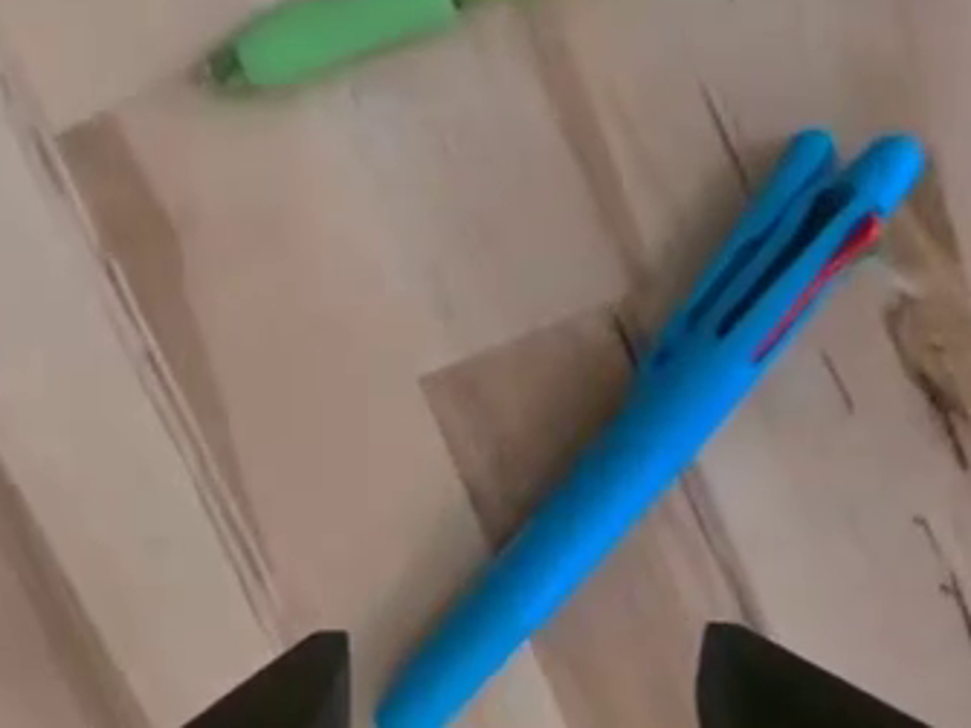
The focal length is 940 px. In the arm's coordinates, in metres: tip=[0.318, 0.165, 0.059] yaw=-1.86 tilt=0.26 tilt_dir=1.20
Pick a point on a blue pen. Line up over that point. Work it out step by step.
Blue pen: pixel (642, 442)
Spot straight below the gripper: (578, 509)
Offset right in the picture ≈ 0.010 m
Offset up in the picture ≈ 0.012 m
Picture right, in the arm's axes = (cos(yaw), sin(yaw)) = (cos(-1.86), sin(-1.86)) = (-0.285, -0.958)
Picture up, in the arm's axes = (-sin(yaw), cos(yaw)) = (0.958, -0.285)
Move = offset right × picture right + offset up × picture up = 0.010 × (-0.285, -0.958) + 0.012 × (0.958, -0.285) = (0.009, -0.013) m
New position = tip + move = (0.318, 0.165) + (0.009, -0.013) = (0.327, 0.152) m
Length of the move = √(0.009² + (-0.013)²) = 0.016 m
Lined up already (within 0.02 m)? 0.016 < 0.02, so yes
